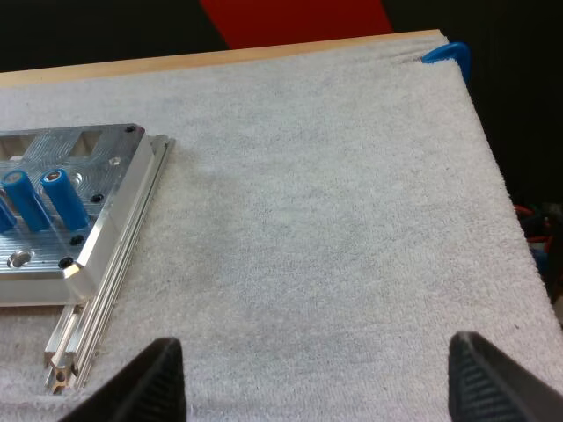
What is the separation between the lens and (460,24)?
3.227 ft

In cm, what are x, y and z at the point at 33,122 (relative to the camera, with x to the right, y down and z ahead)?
(-30.1, -11.5, 63.9)

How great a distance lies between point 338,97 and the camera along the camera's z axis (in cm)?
60.2

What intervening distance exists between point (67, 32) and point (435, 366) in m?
0.966

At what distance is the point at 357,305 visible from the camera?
0.396 m

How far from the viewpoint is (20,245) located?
0.402m

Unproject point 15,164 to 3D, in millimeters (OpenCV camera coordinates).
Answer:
(-242, -49, 481)

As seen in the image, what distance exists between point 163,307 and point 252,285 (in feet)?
0.234

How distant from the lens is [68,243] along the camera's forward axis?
0.398 m

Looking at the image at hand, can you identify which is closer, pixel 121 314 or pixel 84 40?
pixel 121 314

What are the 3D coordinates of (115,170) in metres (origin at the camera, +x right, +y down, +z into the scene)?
(-0.146, -0.041, 0.457)

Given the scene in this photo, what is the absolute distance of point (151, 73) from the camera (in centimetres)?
69.3

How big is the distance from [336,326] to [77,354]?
0.593ft

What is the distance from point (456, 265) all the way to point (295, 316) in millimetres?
129

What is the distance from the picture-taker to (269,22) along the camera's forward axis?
39.47 inches

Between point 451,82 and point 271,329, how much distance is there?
0.365m

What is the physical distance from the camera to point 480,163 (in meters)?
0.492

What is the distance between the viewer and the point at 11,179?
39.0 centimetres

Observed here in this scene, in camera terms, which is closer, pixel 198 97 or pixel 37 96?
pixel 198 97

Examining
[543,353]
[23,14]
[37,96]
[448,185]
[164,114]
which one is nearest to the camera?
[543,353]

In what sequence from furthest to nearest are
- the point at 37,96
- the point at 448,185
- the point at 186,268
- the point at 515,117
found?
the point at 515,117 → the point at 37,96 → the point at 448,185 → the point at 186,268

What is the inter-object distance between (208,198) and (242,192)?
0.033m

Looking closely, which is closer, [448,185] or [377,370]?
[377,370]
